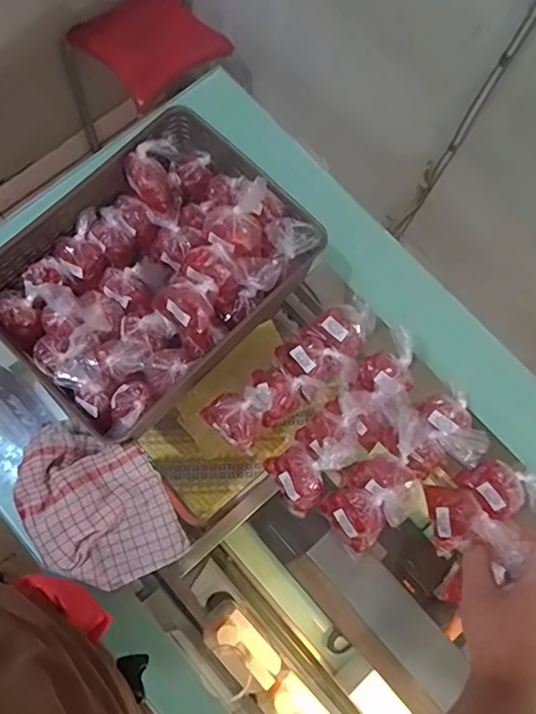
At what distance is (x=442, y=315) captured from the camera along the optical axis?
1078mm

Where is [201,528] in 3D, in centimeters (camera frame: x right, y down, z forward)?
(-10.3, 26.6, 78.7)

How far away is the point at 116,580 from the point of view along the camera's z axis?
0.555 metres

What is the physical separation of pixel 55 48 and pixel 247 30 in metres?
0.513

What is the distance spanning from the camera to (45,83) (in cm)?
140.7

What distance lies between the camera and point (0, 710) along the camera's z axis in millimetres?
272

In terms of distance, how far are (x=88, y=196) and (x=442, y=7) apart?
2.398 feet

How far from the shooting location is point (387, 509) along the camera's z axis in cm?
57.3

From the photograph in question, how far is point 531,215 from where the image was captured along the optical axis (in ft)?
3.669

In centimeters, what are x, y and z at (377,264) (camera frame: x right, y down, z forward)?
(21.2, -17.6, 107.4)

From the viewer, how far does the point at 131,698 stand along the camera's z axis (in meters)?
0.412

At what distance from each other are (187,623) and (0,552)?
46.9 centimetres

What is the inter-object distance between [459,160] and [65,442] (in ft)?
3.172

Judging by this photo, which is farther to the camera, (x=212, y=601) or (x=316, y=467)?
(x=212, y=601)

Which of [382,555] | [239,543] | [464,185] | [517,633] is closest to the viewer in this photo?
[517,633]

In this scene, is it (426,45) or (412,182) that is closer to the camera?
(426,45)

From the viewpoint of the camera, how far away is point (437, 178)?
1.197m

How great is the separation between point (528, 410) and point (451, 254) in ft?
1.331

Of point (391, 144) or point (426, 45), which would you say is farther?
point (391, 144)

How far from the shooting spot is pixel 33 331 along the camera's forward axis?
599 mm

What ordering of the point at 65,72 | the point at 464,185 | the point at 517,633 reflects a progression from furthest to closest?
1. the point at 65,72
2. the point at 464,185
3. the point at 517,633

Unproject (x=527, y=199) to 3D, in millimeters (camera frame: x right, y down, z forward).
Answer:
(507, -304, 1111)

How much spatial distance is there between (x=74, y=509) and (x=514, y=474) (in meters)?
0.484
